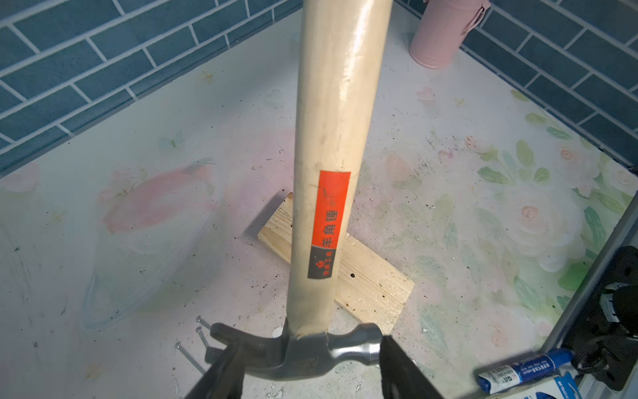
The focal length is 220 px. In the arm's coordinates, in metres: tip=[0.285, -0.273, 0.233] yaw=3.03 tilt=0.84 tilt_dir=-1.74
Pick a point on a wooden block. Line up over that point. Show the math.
Wooden block: at (373, 294)
Going straight down, the gripper lands at: (302, 317)
Error right in the image ≈ 0.086 m
Error up in the image ≈ 0.026 m
Image right, in the arm's axes = (cos(yaw), sin(yaw)) = (cos(3.03), sin(3.03)) = (-0.994, 0.111)
Image up, in the arm's axes = (-sin(yaw), cos(yaw)) = (-0.111, -0.994)
Move = error right × image right + error up × image up = 0.086 × (-0.994, 0.111) + 0.026 × (-0.111, -0.994) = (-0.088, -0.016) m
New position = tip + move = (0.285, -0.273) + (-0.088, -0.016) = (0.197, -0.289) m
Distance to move = √((-0.088)² + (-0.016)²) = 0.089 m
Lined up already (within 0.02 m)? 0.089 ≥ 0.02, so no
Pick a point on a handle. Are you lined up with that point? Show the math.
Handle: at (331, 105)
Going straight down, the gripper lands at: (302, 317)
Error right in the image ≈ 0.005 m
Error up in the image ≈ 0.076 m
Image right, in the arm's axes = (cos(yaw), sin(yaw)) = (cos(3.03), sin(3.03)) = (-0.994, 0.111)
Image up, in the arm's axes = (-sin(yaw), cos(yaw)) = (-0.111, -0.994)
Move = error right × image right + error up × image up = 0.005 × (-0.994, 0.111) + 0.076 × (-0.111, -0.994) = (-0.013, -0.075) m
New position = tip + move = (0.285, -0.273) + (-0.013, -0.075) = (0.272, -0.348) m
Distance to move = √((-0.013)² + (-0.075)²) = 0.076 m
Lined up (within 0.02 m)? 0.076 ≥ 0.02, so no
